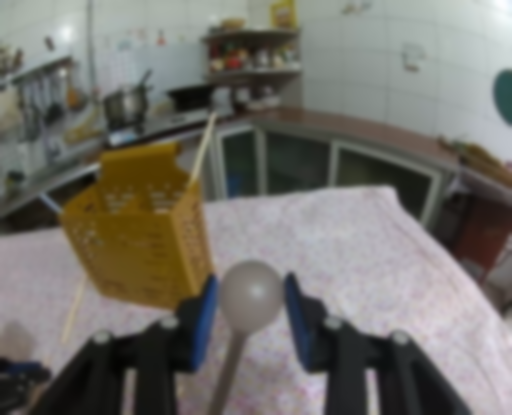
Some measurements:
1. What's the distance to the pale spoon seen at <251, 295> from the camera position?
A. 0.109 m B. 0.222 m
A. 0.109 m
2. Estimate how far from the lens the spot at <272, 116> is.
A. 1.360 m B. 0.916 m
A. 1.360 m
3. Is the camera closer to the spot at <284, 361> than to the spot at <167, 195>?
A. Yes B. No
A. Yes
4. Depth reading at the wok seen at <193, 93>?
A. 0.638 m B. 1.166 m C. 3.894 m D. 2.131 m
B. 1.166 m
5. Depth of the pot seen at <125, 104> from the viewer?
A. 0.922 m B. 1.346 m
A. 0.922 m
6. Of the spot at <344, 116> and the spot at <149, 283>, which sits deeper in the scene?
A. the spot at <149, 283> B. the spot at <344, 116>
B. the spot at <344, 116>
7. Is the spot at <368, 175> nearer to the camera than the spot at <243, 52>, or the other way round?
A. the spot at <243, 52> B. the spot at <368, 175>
B. the spot at <368, 175>
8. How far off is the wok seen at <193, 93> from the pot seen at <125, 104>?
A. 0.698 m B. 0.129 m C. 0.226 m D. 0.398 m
D. 0.398 m
